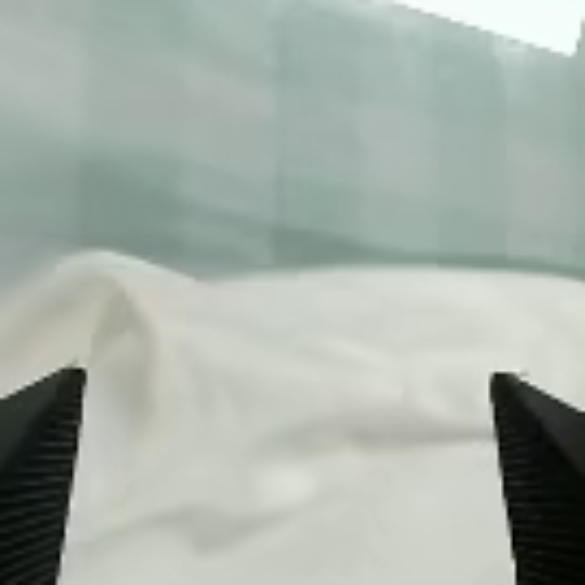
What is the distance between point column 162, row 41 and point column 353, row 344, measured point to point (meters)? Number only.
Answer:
0.133
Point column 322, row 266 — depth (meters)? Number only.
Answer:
0.399
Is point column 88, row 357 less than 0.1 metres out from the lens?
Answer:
no
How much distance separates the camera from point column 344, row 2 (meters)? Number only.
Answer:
0.424
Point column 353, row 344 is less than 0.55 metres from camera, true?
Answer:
yes
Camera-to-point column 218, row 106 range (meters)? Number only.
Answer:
0.388
